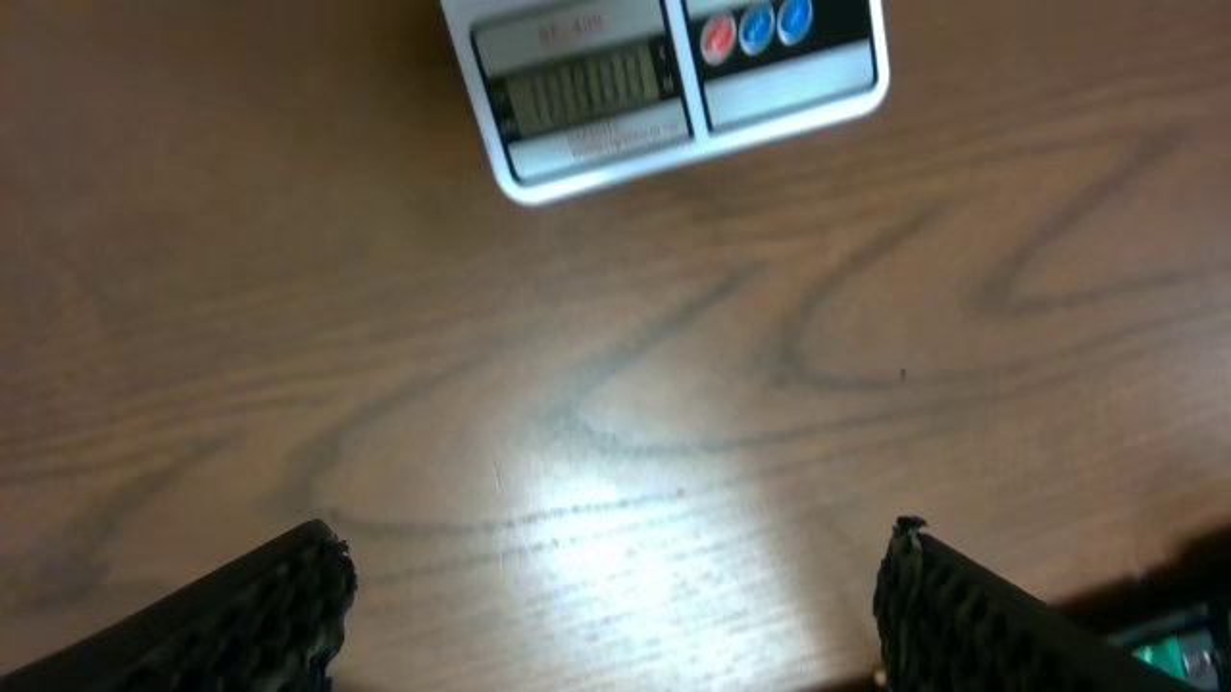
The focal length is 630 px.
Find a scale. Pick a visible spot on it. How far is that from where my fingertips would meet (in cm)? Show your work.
Where the fingertips would meet: pixel (613, 567), depth ≈ 9.5 cm
Scale: pixel (626, 87), depth ≈ 21.9 cm
Ahead = object depth - fingertip depth = 21.9 - 9.5 = 12.4 cm
Right of the fingertips ≈ 0.3 cm
Down from the fingertips ≈ -12.5 cm
Straight-line distance = √(ahead² + right² + down²) = √(12.4² + 0.3² + (-12.5)²) = 17.6 cm
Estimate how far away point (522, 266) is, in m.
0.242
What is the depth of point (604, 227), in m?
0.243
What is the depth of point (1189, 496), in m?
0.291
